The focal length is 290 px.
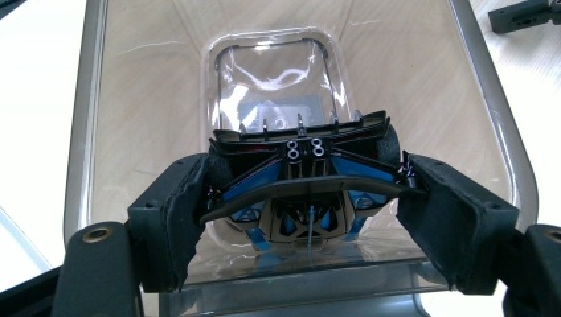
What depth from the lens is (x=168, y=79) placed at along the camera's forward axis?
0.866 ft

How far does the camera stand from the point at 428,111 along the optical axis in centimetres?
25.1

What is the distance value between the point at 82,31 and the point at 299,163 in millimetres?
315

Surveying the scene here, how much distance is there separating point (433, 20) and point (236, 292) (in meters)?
0.32

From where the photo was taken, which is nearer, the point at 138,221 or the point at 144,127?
the point at 138,221

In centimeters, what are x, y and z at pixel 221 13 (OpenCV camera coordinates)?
(-5.8, -14.6, 28.8)

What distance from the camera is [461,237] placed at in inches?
2.73

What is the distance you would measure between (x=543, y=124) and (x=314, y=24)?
222 millimetres

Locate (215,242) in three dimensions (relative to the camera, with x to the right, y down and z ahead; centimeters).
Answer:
(-4.9, 6.4, 21.8)

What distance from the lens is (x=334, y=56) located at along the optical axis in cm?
27.0

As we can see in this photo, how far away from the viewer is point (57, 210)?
228 millimetres

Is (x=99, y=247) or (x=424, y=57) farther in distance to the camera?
(x=424, y=57)

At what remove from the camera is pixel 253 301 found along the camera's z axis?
0.08 meters

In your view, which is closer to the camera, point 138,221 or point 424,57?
point 138,221

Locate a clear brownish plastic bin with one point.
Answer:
(422,85)

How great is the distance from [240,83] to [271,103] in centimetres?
3.6

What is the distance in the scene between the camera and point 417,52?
0.27 m

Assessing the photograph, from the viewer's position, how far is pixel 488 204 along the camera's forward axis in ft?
0.21
